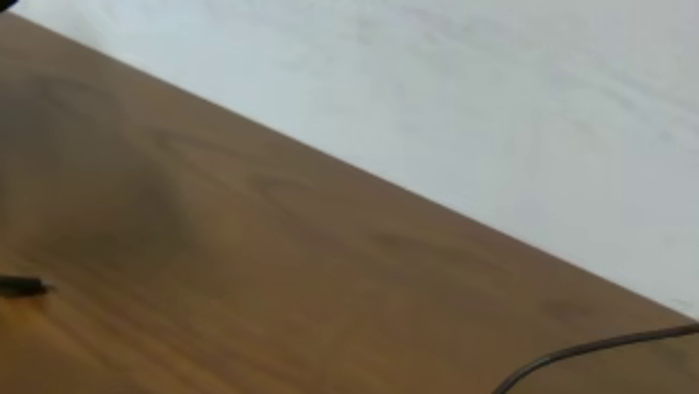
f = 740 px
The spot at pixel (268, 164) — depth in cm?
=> 60.1 cm
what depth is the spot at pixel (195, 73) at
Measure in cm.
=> 67.4 cm
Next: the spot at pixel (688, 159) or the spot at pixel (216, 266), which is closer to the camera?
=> the spot at pixel (216, 266)
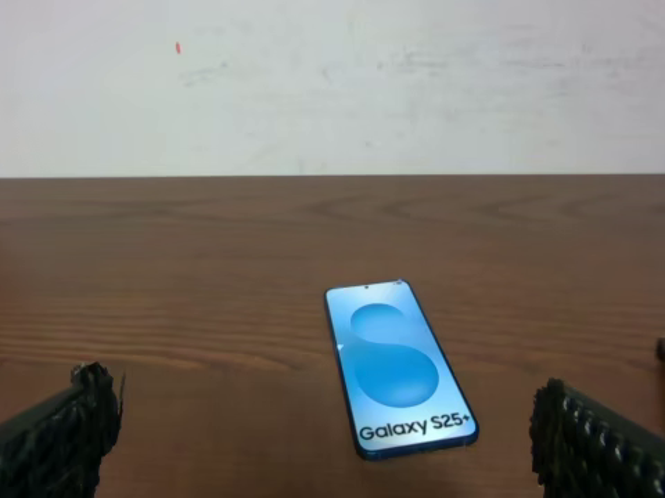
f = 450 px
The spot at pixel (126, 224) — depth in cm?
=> 50.9 cm
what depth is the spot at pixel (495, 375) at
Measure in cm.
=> 31.4 cm
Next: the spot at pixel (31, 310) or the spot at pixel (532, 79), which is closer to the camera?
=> the spot at pixel (31, 310)
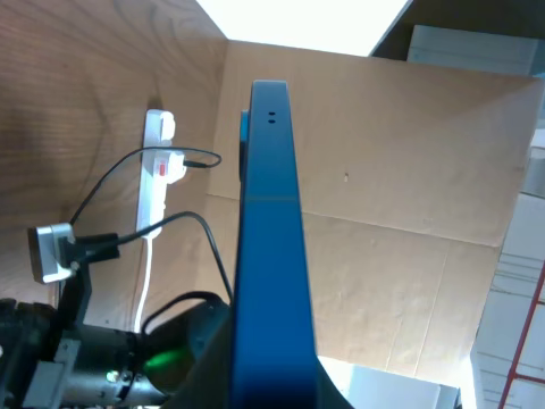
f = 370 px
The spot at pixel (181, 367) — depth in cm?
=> 25.7 cm
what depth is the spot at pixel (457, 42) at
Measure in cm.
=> 251.0 cm
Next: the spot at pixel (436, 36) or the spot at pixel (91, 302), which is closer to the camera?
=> the spot at pixel (91, 302)
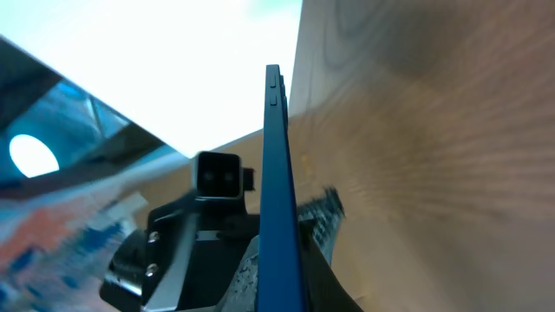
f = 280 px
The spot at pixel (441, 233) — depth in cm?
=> 31.4 cm
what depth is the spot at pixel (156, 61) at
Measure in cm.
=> 43.3 cm
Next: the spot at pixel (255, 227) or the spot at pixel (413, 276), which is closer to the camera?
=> the spot at pixel (255, 227)
